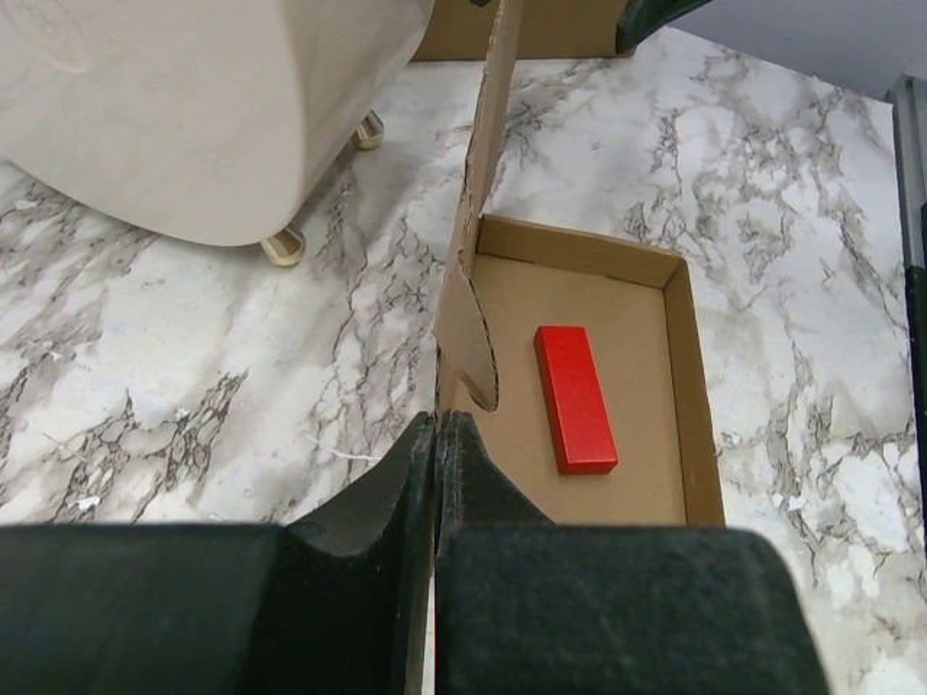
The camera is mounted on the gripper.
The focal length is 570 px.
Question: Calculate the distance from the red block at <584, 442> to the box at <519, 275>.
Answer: 12 centimetres

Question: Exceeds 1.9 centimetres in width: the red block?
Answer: yes

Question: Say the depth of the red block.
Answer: 29 centimetres

